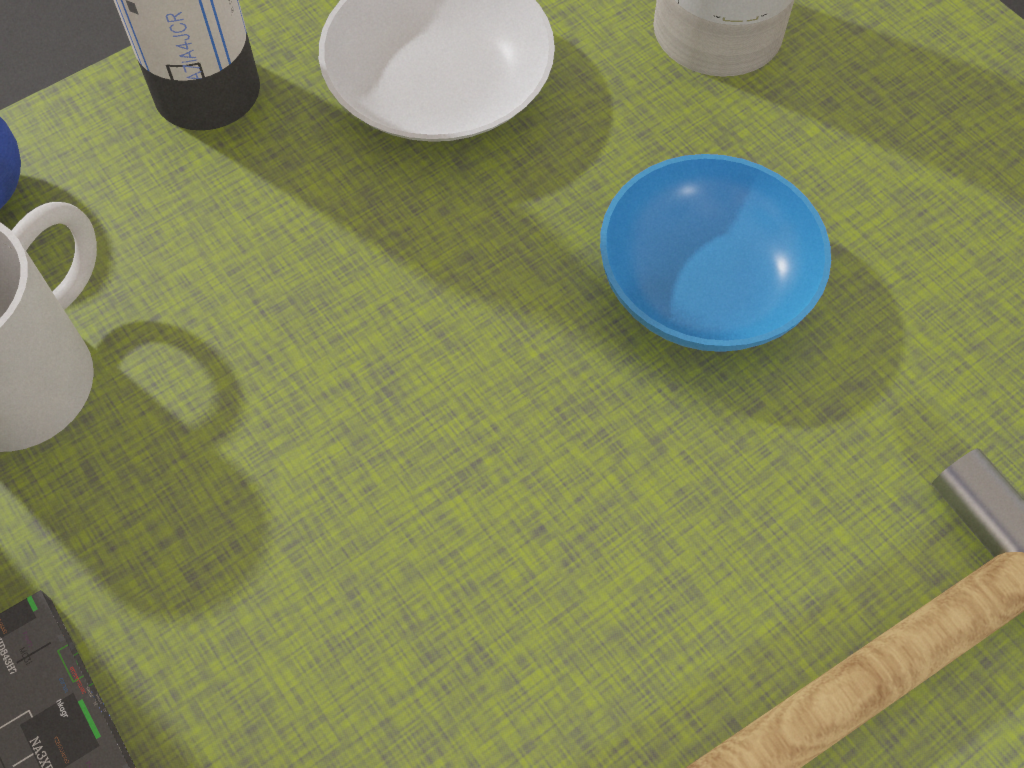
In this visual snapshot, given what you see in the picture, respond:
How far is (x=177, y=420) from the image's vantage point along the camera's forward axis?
0.56m

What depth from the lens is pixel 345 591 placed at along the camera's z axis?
52.6 centimetres

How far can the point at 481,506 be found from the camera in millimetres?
545

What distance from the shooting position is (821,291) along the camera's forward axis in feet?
1.85

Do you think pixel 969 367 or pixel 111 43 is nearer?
pixel 969 367

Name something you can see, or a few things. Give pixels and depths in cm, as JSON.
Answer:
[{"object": "bowl", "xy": [714, 252], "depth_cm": 60.7}]

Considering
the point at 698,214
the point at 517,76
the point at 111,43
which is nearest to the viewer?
the point at 698,214

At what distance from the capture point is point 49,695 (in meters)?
0.49

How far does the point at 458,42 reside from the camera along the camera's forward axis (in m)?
0.67

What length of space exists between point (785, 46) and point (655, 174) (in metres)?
0.15

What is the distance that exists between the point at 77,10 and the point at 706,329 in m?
1.55

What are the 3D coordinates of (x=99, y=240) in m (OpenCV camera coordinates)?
(-0.216, -0.075, 0.613)

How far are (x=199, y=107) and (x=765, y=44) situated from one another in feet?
1.03

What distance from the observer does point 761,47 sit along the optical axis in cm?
65.4

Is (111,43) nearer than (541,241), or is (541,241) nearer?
(541,241)

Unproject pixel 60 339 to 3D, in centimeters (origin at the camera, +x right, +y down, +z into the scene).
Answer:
(-20.5, -2.0, 53.3)

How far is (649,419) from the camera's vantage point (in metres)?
0.57

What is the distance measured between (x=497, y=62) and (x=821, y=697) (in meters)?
0.39
